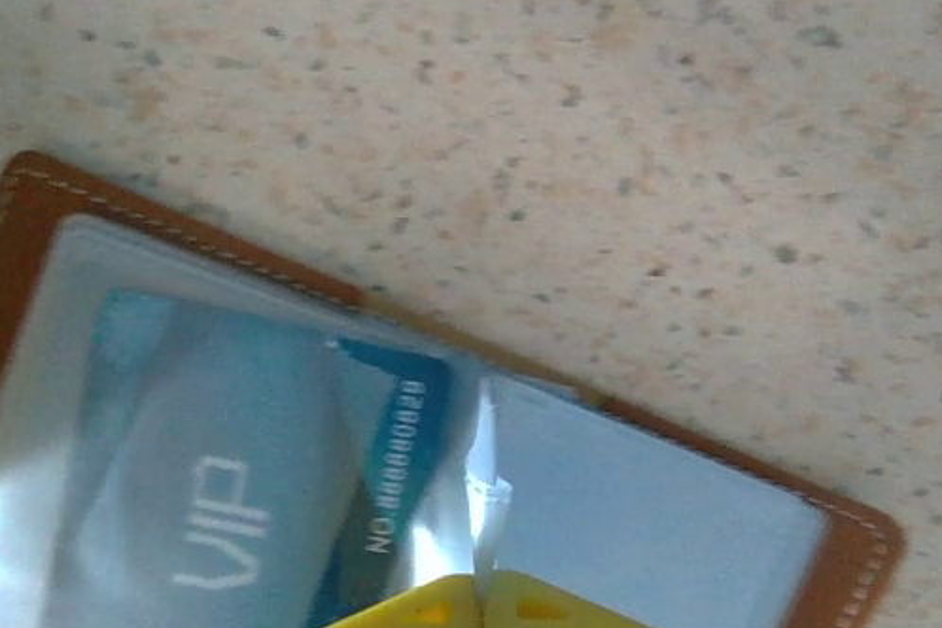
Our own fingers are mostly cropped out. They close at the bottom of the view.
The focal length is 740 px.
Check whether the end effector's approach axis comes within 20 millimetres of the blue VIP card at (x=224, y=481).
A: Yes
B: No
B
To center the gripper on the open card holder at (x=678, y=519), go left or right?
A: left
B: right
B
